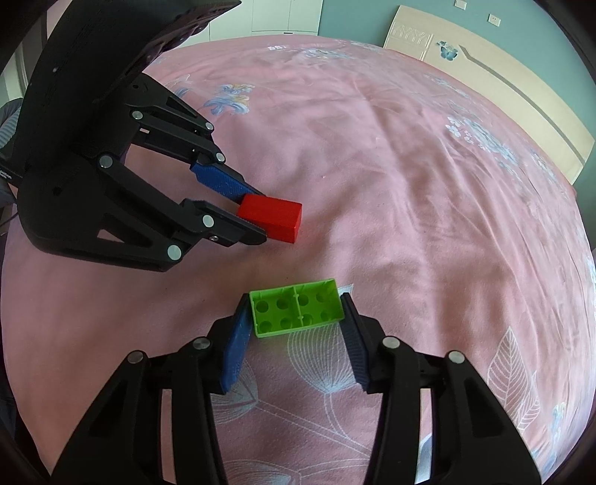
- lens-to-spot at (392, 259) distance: 150 mm
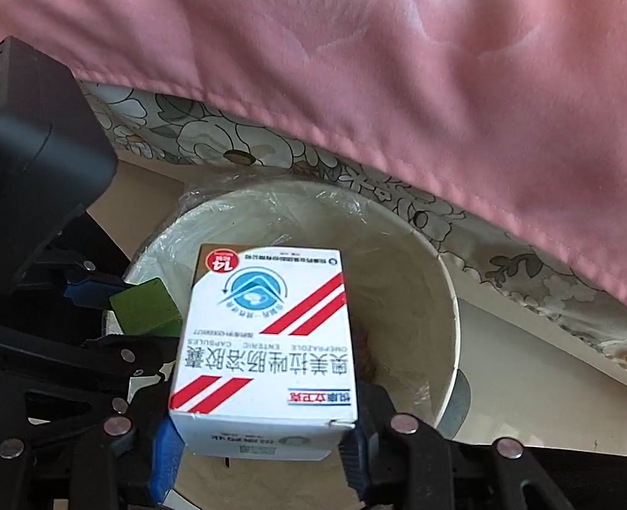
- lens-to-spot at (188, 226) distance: 264 mm
